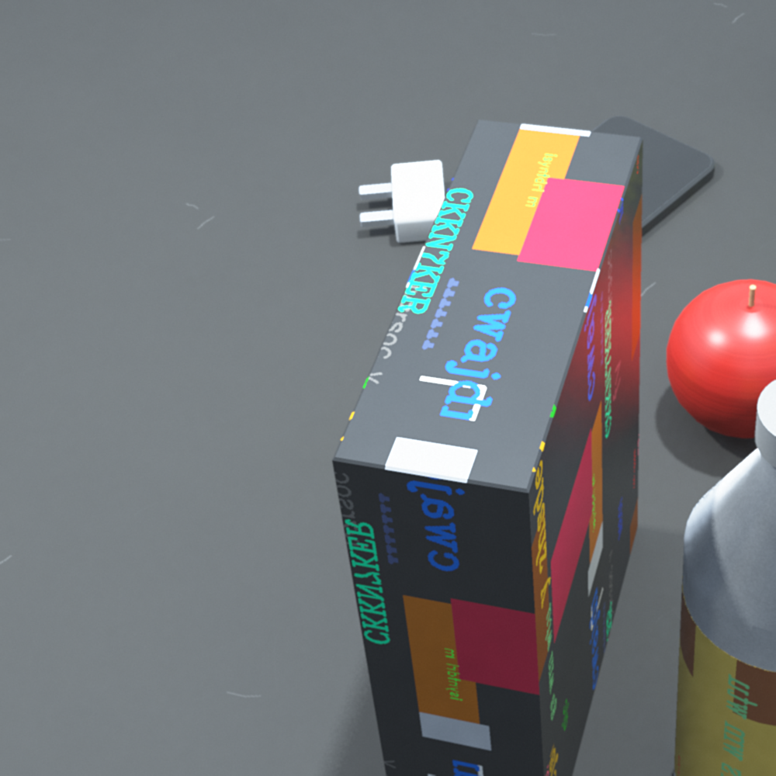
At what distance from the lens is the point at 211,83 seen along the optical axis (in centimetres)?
100.8

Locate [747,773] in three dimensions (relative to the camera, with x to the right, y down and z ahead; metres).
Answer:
(0.121, 0.130, 0.592)

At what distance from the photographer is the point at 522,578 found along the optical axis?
52.5 centimetres

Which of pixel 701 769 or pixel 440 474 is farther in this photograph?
pixel 701 769

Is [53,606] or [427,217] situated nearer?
[53,606]

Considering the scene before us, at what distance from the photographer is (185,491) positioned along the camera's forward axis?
0.790 m

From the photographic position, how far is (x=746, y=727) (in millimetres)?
574

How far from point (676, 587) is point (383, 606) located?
0.209 metres

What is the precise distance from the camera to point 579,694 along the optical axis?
25.75 inches

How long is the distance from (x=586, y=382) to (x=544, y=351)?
0.035 metres

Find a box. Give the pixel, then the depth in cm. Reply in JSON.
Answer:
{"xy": [501, 458], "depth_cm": 50.5}

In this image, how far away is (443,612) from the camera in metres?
0.549

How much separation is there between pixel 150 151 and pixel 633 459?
38.4 cm

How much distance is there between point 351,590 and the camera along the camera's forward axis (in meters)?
0.742

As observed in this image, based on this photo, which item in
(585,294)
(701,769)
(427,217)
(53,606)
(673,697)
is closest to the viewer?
(585,294)

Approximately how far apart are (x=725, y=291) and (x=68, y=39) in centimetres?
47.9

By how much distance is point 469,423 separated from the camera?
0.516 meters

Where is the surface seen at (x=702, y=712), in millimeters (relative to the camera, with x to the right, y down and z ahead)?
(105, 109, 588)
